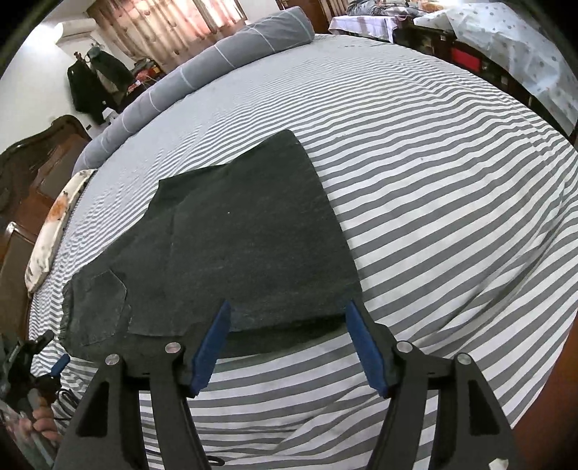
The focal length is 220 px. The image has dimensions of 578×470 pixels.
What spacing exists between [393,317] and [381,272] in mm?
33

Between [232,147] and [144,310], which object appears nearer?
[144,310]

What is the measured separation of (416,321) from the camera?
0.126m

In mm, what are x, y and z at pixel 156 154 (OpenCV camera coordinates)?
(-292, -206, 408)

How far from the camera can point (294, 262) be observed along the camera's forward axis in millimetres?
170

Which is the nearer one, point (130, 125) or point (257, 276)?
point (257, 276)

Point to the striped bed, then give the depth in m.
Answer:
(451, 181), 0.153 m

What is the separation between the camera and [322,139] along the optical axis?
0.759 feet

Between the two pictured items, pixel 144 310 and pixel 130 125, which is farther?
pixel 130 125

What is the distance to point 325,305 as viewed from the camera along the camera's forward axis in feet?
0.491

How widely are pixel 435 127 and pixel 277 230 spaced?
0.730 ft

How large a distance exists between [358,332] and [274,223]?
12.5 centimetres

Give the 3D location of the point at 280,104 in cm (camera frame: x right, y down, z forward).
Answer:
(-1.0, -23.9, 32.1)

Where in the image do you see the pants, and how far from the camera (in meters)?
[231,260], 0.188 meters

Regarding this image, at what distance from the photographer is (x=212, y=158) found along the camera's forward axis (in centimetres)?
29.2

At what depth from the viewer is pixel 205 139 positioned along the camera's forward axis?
1.114ft

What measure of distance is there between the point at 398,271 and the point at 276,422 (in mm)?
143

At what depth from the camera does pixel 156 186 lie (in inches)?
12.53

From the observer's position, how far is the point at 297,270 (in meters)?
0.166
